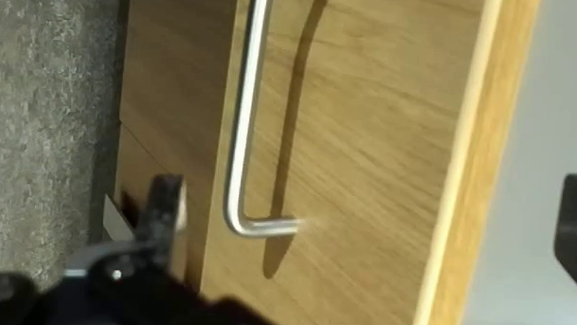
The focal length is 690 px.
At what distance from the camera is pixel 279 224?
288mm

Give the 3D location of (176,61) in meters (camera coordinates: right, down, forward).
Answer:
(-0.119, -0.108, 0.727)

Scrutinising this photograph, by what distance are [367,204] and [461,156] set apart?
4.7cm

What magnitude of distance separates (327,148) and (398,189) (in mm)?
42

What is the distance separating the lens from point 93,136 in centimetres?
102.3

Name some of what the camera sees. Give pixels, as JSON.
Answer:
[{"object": "slim silver bar handle", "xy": [244, 102]}]

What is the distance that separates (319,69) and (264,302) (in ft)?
0.37

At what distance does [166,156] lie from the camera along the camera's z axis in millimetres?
770

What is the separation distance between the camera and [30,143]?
0.98m

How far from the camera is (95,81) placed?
99.3 cm

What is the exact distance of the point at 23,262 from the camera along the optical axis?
104.3 centimetres

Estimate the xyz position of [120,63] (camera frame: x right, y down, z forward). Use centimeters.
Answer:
(-24.7, -14.5, 100.1)

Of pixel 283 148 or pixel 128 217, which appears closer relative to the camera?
pixel 283 148

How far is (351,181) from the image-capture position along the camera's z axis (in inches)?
9.80

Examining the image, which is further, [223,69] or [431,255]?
[223,69]

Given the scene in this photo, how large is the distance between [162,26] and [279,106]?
50.7 centimetres

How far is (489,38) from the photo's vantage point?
0.629ft

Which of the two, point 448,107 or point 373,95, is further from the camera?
point 373,95
